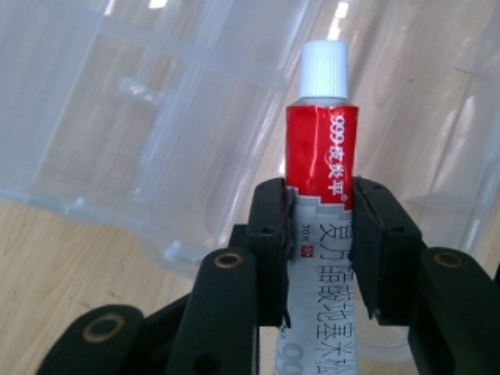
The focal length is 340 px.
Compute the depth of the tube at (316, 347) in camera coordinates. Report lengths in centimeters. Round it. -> About 10 cm from the camera.
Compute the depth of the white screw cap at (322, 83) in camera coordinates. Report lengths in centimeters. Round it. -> About 9 cm from the camera.
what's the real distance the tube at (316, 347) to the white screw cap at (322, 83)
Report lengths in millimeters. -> I get 74 mm.
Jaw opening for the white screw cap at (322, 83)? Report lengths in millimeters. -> Roughly 13 mm.
